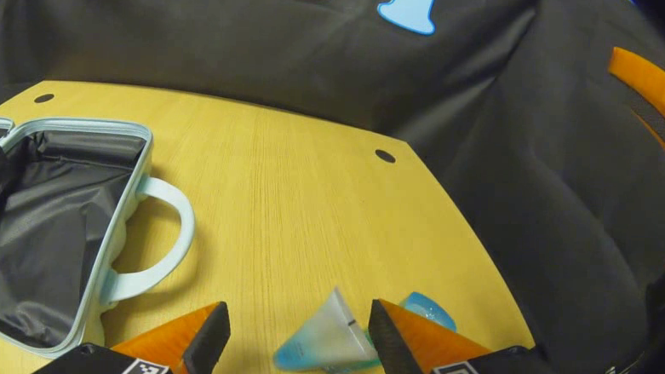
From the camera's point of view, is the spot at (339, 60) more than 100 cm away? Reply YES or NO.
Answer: NO.
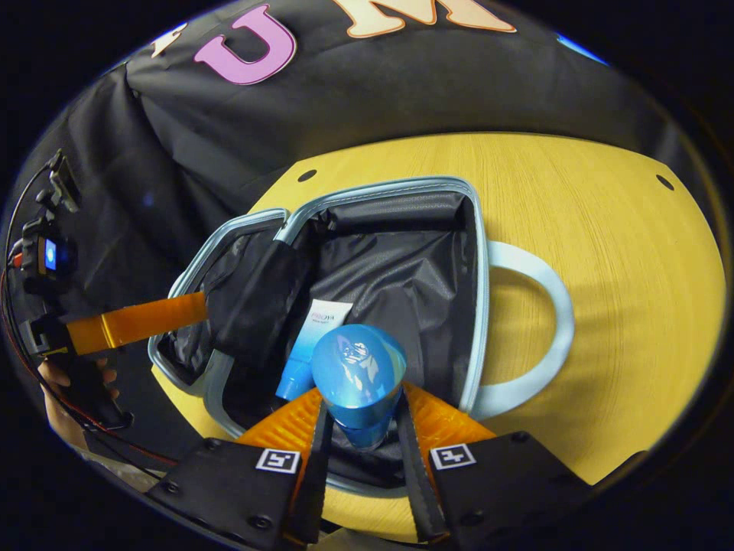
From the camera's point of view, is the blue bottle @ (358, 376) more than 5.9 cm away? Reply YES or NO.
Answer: YES.
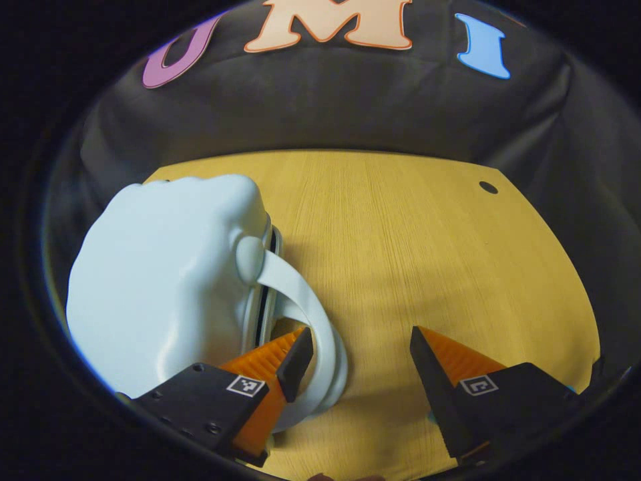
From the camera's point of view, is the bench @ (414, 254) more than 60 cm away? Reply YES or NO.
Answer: NO.
